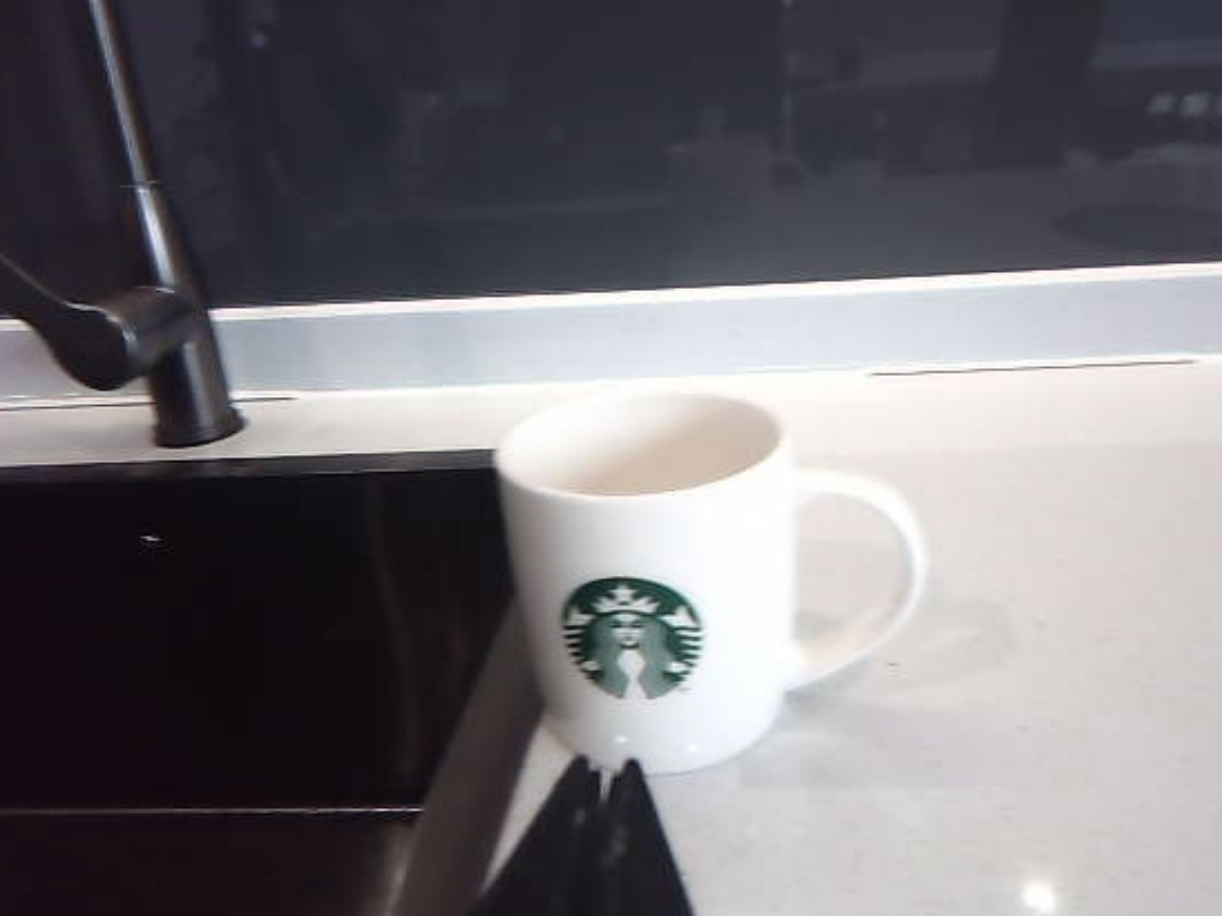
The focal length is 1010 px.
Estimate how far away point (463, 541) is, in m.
0.473
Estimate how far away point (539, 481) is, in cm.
30.6
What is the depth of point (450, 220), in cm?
62.2
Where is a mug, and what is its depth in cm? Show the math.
Pixel: (646, 573)
Edge pixels: (524, 612), (917, 520)
Apparent size = √((917 − 524)² + (612 − 520)²) = 404 px
True size ≈ 11.6 cm
Distance from the camera = focal length × true size ÷ apparent size = 1010 × 11.6 ÷ 404 = 29.0 cm
